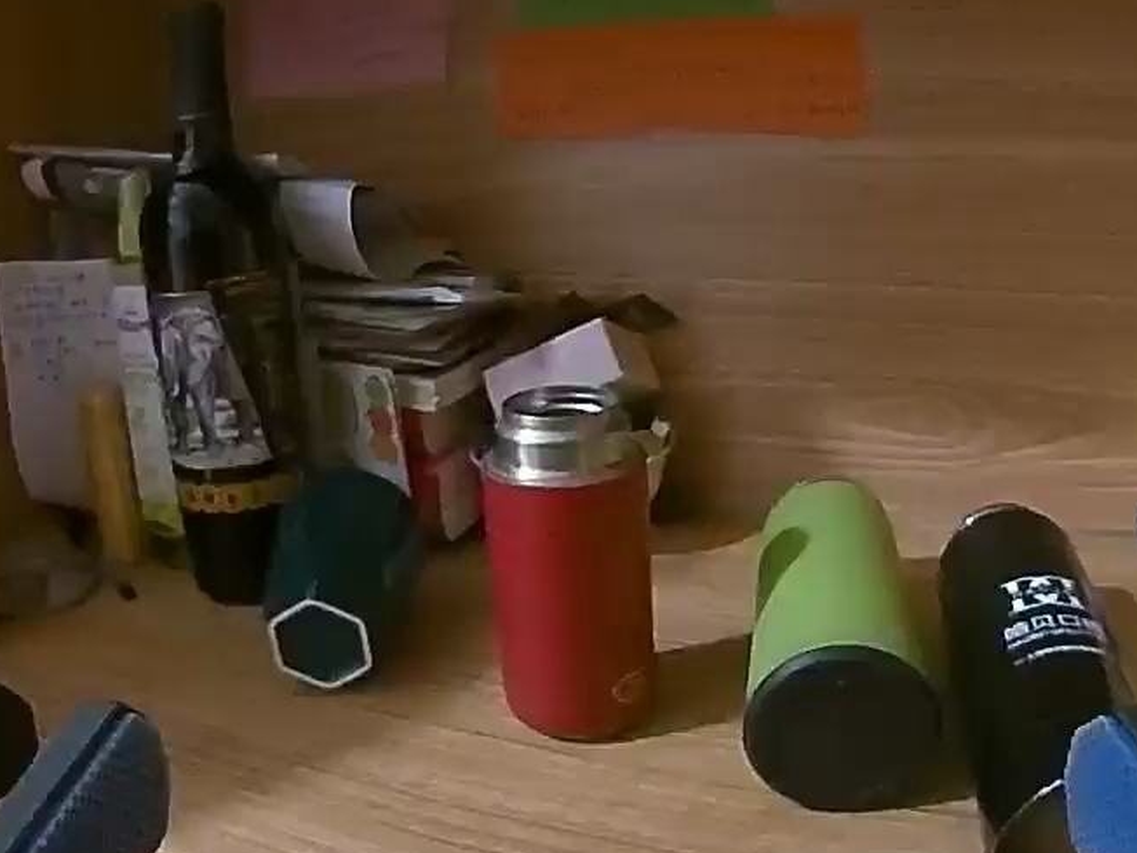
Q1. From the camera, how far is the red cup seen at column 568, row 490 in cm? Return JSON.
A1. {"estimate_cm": 37.2}

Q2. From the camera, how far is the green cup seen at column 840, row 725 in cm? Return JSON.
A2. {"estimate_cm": 34.0}

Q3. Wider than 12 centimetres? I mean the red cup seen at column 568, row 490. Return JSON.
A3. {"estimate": false}

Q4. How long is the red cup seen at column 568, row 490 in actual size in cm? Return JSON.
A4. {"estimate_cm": 13.4}

